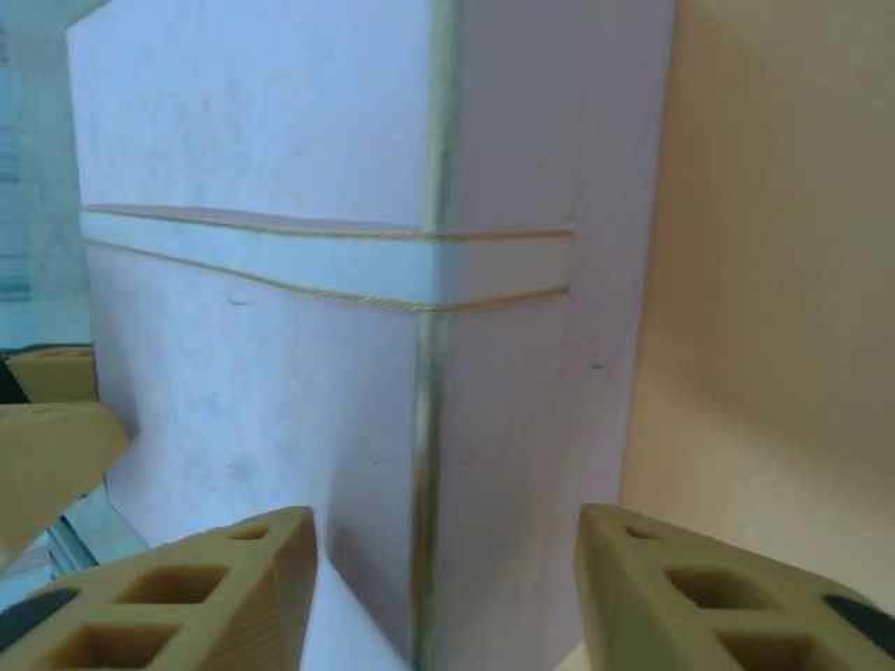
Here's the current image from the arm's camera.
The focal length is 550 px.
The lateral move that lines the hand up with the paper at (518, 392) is 0.4 inches right.
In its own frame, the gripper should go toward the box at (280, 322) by 1.1 inches left and 1.3 inches up.
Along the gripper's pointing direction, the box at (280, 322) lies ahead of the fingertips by 0.6 inches.
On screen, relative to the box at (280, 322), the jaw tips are lower.
